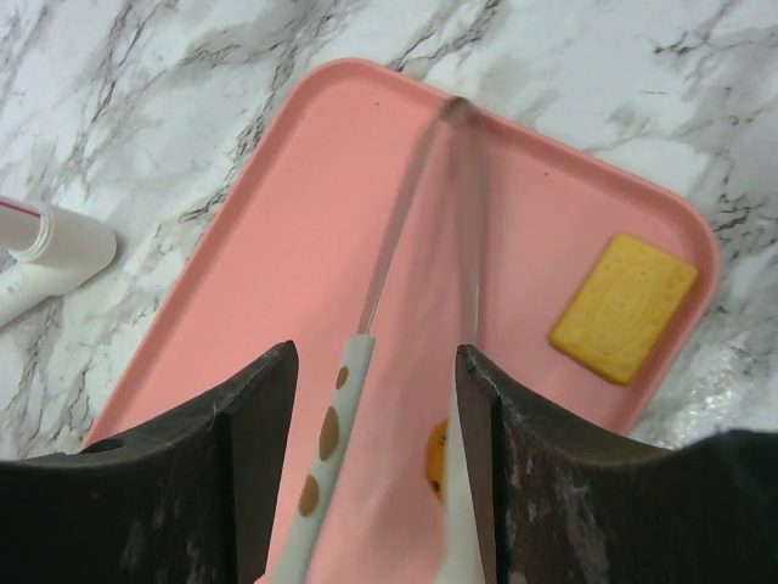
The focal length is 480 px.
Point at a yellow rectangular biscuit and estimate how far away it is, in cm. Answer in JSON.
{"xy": [612, 325], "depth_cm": 19.3}
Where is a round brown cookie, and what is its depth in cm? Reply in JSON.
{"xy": [435, 447], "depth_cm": 21.4}
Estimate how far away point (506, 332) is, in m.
0.213
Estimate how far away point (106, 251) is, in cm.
27.5
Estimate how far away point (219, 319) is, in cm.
25.7
